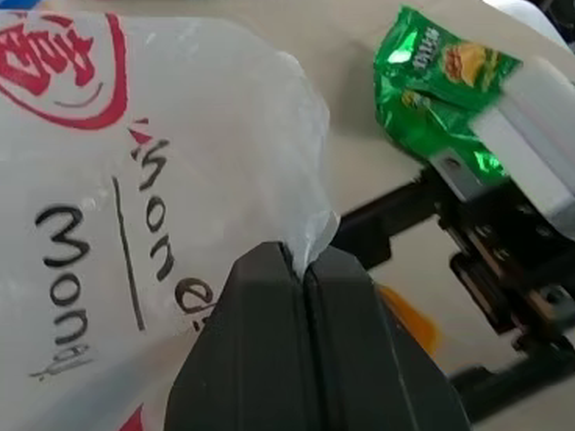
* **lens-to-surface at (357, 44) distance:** 21 in
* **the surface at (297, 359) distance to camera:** 3 in
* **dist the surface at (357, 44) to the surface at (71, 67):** 18 in
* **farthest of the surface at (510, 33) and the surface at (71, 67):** the surface at (510, 33)
